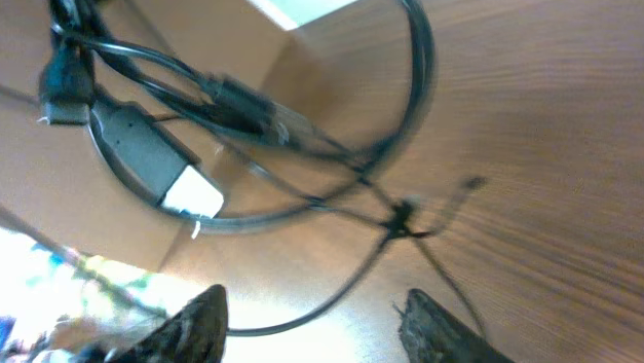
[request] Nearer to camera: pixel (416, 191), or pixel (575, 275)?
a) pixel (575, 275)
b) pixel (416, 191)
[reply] a
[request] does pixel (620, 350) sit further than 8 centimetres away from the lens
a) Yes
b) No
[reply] a
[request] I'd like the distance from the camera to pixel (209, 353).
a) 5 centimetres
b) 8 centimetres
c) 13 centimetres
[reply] b
